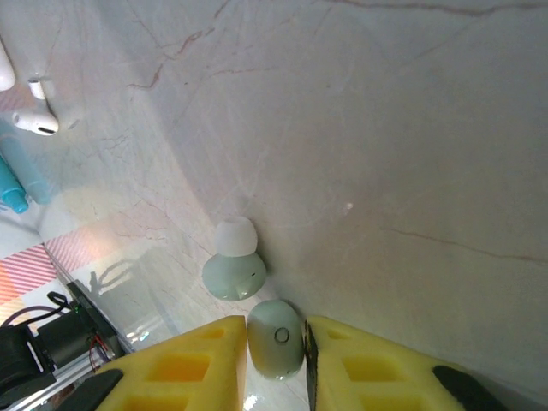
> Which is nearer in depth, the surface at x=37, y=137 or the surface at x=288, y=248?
The surface at x=288, y=248
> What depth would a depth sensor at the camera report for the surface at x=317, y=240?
7.8 centimeters
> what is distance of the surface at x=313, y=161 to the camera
6.9 centimeters
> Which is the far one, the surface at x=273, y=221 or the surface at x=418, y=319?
The surface at x=273, y=221
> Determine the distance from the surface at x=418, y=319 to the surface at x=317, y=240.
2.6 centimeters
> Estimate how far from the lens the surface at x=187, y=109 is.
9.6 centimeters
